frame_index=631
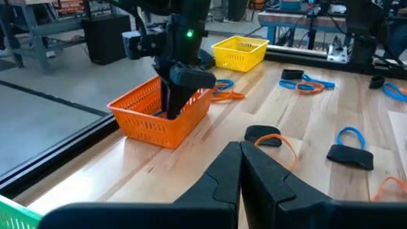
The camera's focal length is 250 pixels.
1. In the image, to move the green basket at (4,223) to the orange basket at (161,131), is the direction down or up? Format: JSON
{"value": "up"}
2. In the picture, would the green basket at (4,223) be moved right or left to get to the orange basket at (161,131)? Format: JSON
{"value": "right"}
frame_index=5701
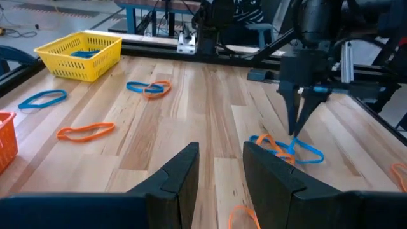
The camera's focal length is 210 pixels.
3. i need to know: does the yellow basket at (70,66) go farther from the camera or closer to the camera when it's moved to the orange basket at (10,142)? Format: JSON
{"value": "closer"}
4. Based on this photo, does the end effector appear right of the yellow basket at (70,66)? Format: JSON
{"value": true}
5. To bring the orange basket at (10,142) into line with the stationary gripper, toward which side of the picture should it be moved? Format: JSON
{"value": "right"}
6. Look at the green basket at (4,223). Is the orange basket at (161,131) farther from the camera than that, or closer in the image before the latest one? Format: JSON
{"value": "farther"}
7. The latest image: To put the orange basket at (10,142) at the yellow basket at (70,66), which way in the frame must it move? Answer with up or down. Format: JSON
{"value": "up"}
